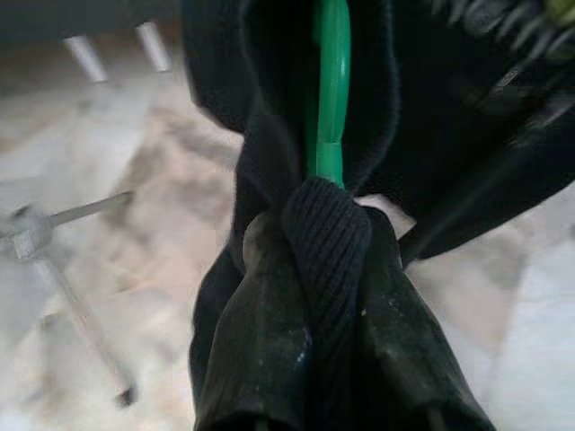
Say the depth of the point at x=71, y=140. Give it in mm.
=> 887 millimeters
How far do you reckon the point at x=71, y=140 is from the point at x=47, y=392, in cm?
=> 57.2 centimeters
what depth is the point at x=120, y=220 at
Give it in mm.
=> 799 millimeters
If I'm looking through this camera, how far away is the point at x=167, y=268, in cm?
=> 75.0 centimeters
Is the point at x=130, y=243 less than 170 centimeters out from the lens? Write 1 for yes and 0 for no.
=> 1
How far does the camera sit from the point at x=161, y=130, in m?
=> 0.893 meters
